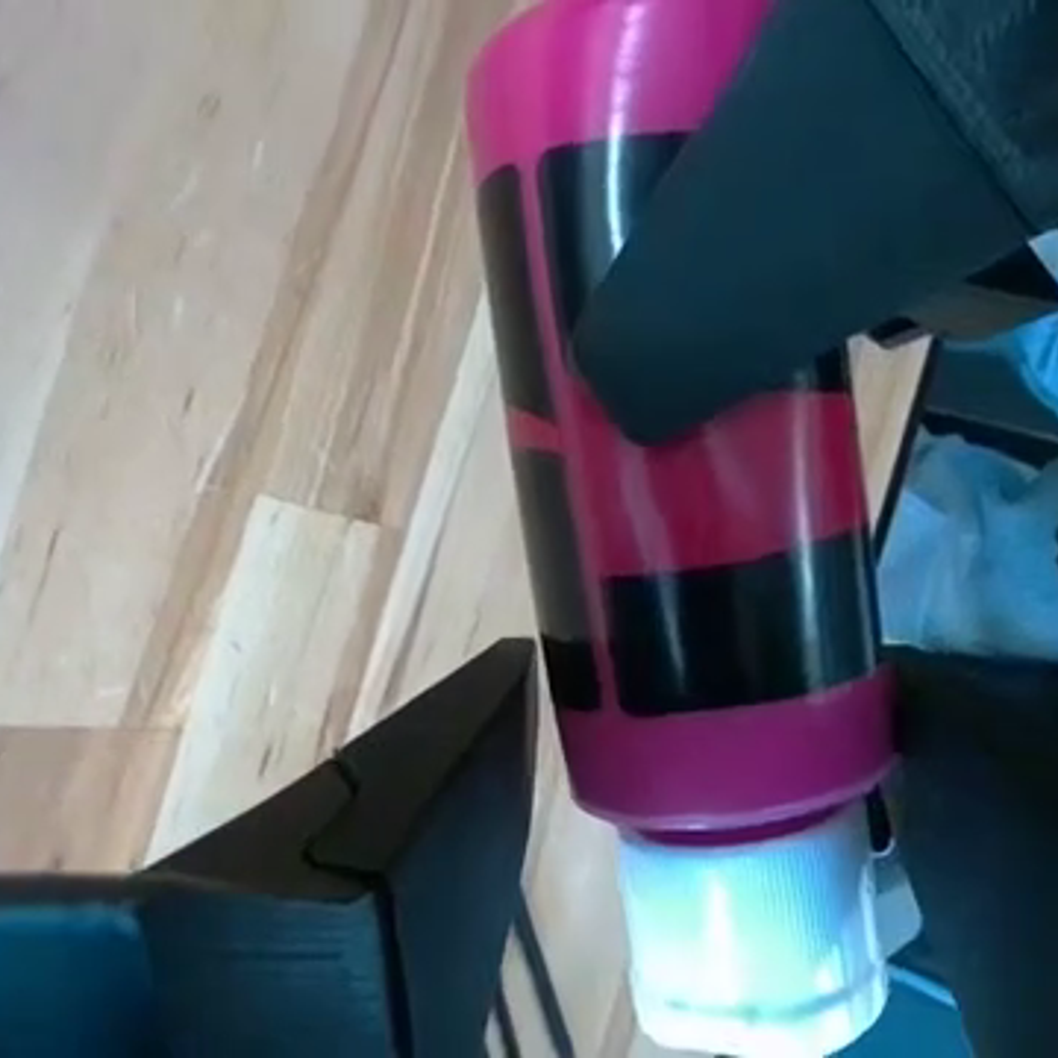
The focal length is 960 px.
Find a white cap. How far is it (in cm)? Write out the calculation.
Location: (759, 941)
Opposite edges: (629, 953), (877, 924)
Apparent size = √((877 - 629)² + (953 - 924)²) = 250 px
Physical size ≈ 2.6 cm
Distance = focal length · physical size / apparent size = 960 · 2.6 / 250 = 10.0 cm
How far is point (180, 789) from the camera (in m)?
0.20
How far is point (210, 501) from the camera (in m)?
0.19
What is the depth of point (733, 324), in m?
0.08
